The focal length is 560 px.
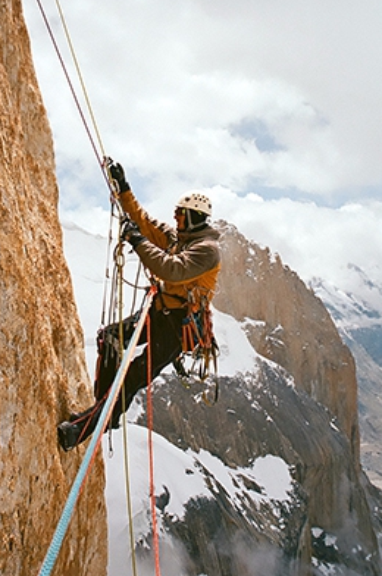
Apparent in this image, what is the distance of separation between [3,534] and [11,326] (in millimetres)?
1363

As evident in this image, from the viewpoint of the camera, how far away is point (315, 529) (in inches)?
1647

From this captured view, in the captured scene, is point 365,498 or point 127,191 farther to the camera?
point 365,498

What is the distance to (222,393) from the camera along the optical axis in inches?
1540

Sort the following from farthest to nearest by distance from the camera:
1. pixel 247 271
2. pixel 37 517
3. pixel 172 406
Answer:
pixel 247 271 > pixel 172 406 > pixel 37 517

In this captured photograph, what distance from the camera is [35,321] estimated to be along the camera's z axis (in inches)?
176

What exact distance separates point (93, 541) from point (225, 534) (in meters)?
24.8

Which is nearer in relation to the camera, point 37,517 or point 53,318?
point 37,517

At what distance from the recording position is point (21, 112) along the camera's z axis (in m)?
5.39

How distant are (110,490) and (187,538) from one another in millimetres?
6659

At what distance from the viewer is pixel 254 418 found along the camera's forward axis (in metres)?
39.8

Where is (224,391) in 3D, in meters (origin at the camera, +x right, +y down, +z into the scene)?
(2.10, 6.91, 38.75)

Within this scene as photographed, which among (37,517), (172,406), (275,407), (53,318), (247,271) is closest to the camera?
(37,517)

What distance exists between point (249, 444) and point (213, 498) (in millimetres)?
8732

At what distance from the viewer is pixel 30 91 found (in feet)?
18.4

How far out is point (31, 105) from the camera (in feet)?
18.5

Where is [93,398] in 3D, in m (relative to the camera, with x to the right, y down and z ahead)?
(-1.13, 1.24, 6.36)

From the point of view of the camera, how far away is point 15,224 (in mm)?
4272

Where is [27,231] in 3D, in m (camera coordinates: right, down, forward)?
(-1.43, -0.50, 4.71)

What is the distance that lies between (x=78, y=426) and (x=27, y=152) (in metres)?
2.72

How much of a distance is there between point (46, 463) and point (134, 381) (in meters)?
1.30

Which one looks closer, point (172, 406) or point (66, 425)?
point (66, 425)

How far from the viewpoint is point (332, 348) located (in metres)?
60.4
